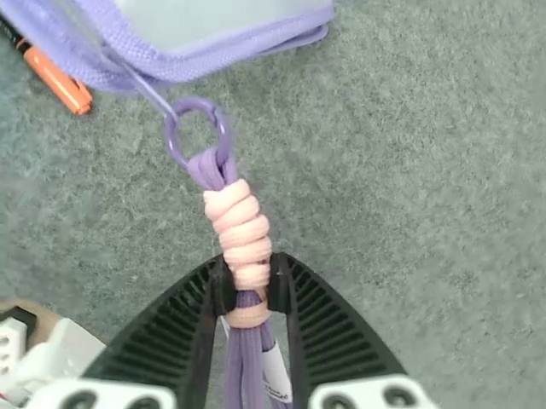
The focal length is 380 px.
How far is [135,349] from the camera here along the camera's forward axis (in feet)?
0.278

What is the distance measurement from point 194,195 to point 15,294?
11.9 cm

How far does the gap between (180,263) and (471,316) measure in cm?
28.4

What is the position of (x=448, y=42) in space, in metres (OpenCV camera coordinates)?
(0.147, -0.144, 0.340)

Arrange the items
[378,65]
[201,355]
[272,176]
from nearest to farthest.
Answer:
1. [201,355]
2. [272,176]
3. [378,65]

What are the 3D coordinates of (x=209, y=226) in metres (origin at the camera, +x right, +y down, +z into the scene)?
(-0.050, 0.015, 0.267)

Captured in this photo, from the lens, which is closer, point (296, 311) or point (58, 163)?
point (296, 311)

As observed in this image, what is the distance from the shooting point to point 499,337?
0.391 metres

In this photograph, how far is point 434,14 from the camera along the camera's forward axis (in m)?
0.331

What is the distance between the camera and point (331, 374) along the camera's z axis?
0.081 metres

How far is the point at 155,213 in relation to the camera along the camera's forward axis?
25.3 cm

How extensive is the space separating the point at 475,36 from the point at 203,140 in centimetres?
27.1

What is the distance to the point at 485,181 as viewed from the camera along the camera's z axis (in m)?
0.369

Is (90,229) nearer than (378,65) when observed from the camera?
Yes

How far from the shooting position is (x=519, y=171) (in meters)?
0.387

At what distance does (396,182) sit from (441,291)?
0.115 meters

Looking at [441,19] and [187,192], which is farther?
[441,19]

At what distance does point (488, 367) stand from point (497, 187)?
18.1cm

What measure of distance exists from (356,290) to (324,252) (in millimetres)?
46

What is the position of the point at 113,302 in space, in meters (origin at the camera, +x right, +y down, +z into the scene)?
(-0.107, 0.062, 0.247)

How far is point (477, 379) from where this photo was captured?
383 mm

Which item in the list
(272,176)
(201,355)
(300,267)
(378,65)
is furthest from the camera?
(378,65)

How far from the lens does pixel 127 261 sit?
248 millimetres
